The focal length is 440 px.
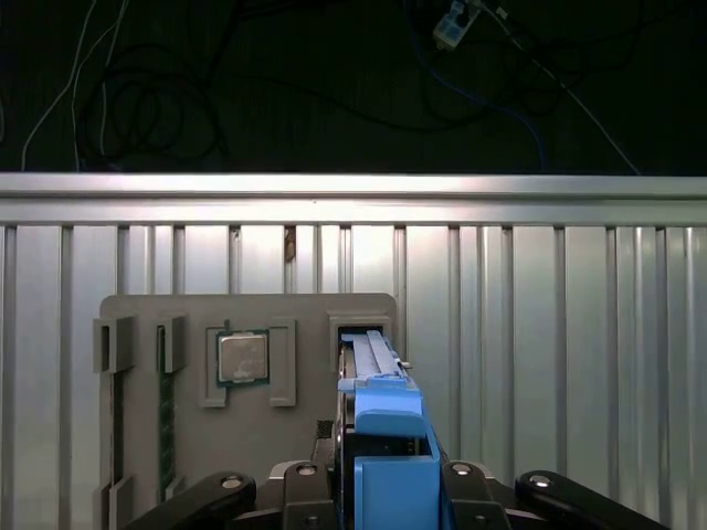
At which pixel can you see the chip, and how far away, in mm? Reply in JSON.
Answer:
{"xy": [243, 358], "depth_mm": 297}

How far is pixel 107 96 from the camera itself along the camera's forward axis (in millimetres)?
1153

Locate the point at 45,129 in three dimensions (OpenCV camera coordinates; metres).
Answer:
(-0.821, -0.377, 1.151)

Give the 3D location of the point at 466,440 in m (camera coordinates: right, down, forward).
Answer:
(0.083, 0.124, 0.321)

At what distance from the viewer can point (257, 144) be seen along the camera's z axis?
115.8 cm

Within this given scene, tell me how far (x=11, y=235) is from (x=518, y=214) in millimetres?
370

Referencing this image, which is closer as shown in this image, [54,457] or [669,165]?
[54,457]

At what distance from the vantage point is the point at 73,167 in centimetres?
115.1

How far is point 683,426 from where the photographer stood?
32.7cm

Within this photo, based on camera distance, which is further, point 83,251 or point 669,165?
point 669,165

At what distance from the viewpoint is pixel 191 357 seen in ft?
0.987

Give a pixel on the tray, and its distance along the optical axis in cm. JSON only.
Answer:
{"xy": [309, 314], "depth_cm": 30.8}

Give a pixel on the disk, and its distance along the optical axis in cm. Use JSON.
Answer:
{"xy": [381, 432], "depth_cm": 11.8}

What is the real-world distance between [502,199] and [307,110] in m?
0.948

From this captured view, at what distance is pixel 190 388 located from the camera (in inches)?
11.92

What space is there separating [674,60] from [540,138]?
0.440 meters

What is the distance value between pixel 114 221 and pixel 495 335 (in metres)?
0.290

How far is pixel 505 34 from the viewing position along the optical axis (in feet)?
3.899

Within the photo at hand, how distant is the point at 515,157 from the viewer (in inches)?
46.78
